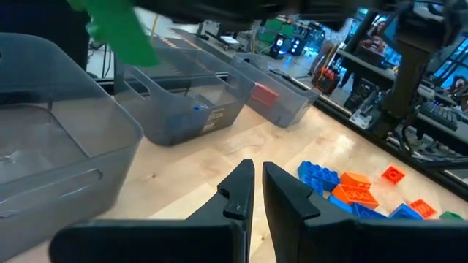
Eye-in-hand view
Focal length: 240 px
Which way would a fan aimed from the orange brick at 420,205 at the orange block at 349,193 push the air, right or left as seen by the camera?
left
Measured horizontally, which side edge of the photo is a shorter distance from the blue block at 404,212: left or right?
right
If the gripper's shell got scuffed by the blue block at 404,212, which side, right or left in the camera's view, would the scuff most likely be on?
right
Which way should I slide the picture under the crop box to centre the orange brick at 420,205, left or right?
left
